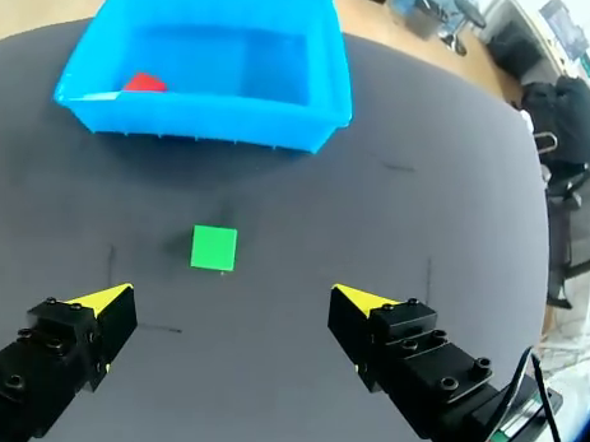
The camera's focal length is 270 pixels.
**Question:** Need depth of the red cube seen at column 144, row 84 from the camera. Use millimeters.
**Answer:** It's 182 mm away.

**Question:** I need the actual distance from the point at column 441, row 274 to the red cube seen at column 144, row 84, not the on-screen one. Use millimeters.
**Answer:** ~343 mm

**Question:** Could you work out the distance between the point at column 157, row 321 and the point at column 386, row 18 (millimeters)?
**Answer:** Around 1967 mm.

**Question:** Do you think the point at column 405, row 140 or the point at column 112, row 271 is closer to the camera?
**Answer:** The nearer one is the point at column 112, row 271.

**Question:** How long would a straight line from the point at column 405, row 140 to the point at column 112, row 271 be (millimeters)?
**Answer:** Estimated: 315 mm.

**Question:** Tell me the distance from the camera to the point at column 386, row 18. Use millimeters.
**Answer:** Close to 1345 mm.

